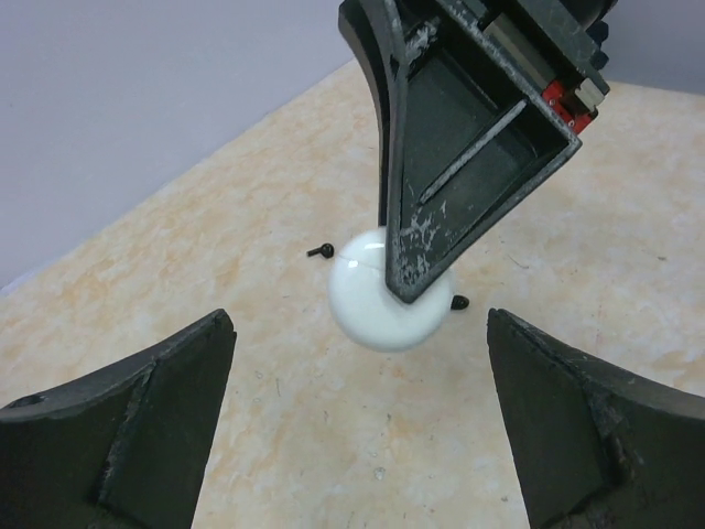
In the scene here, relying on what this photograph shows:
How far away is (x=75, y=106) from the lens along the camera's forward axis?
1.783 feet

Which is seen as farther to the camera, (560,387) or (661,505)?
(560,387)

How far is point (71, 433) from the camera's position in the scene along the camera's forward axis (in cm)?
6.8

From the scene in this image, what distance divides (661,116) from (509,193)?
513 millimetres

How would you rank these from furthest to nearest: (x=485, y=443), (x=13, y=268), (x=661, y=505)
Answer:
(x=13, y=268)
(x=485, y=443)
(x=661, y=505)

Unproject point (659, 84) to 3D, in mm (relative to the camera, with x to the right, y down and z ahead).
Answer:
(406, -244, 574)

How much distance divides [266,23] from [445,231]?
665mm

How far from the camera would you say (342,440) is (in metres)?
0.346

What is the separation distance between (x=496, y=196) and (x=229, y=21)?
0.635 m

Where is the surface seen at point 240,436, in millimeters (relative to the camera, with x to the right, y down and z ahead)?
(-100, 147, 366)

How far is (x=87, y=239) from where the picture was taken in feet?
2.016

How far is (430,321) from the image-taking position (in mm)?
161

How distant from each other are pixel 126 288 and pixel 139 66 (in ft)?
0.986

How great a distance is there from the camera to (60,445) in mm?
65

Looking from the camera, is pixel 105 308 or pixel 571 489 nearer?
pixel 571 489

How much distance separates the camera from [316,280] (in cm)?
46.6

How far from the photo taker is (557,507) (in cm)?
9.3

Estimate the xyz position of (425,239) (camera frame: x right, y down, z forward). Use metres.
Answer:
(0.024, -0.009, 0.151)

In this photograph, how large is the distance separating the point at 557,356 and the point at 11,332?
63.2 centimetres

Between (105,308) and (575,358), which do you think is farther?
(105,308)

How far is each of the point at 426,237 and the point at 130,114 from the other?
59.3 cm

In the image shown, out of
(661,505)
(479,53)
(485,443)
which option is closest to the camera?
(661,505)

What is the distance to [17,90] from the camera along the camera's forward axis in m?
0.498
